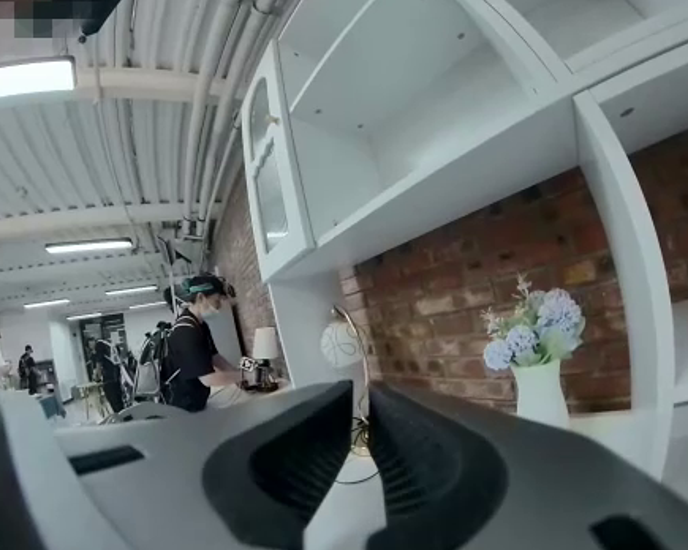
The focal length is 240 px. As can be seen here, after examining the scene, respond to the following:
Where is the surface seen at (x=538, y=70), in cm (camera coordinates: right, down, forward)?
(16.2, -17.3, 12.4)

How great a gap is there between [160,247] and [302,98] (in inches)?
169.58

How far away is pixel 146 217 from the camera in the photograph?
2694 millimetres

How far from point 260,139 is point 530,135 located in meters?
0.641

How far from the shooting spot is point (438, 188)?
275 mm

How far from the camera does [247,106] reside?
26.41 inches

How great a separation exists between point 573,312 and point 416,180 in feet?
0.909

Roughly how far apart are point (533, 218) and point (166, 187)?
11.556ft

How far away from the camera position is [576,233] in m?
0.317

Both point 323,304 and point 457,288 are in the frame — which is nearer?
point 457,288

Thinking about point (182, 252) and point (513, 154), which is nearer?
point (513, 154)

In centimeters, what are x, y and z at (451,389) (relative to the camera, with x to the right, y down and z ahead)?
(28.7, 31.6, 58.2)

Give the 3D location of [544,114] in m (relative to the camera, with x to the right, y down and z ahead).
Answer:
(0.171, -0.138, 0.140)

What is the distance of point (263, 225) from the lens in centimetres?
62.4

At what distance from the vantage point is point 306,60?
55.3cm

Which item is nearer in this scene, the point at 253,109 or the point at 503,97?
the point at 503,97

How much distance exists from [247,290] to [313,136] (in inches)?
75.42

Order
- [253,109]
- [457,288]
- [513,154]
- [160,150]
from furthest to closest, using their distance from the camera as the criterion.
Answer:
1. [160,150]
2. [253,109]
3. [457,288]
4. [513,154]

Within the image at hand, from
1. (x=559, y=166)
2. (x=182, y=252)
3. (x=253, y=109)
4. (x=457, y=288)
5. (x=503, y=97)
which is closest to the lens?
(x=559, y=166)

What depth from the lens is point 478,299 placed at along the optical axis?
499 millimetres

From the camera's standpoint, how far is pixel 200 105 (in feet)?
3.972

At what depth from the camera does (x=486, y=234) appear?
46.3cm

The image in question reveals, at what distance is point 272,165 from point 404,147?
0.323 meters
